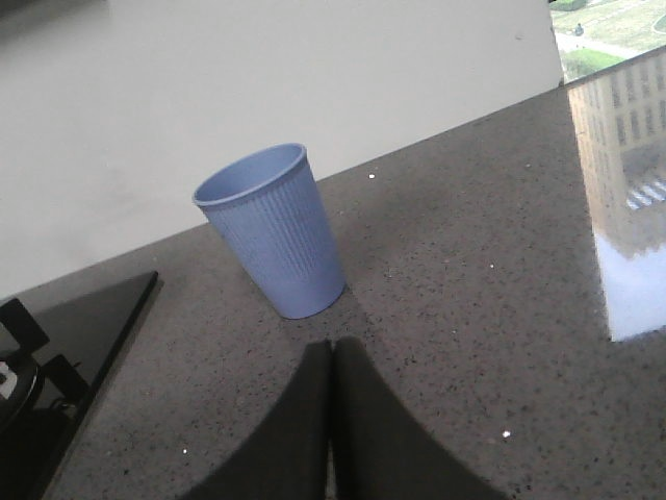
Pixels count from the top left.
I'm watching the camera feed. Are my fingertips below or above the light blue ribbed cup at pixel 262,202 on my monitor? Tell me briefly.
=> The fingertips appear below the light blue ribbed cup at pixel 262,202 in the image.
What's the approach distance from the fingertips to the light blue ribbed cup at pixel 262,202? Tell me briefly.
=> Close to 198 mm.
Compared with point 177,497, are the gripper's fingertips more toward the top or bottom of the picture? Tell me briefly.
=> The gripper's fingertips are nearer the top of the picture than point 177,497.
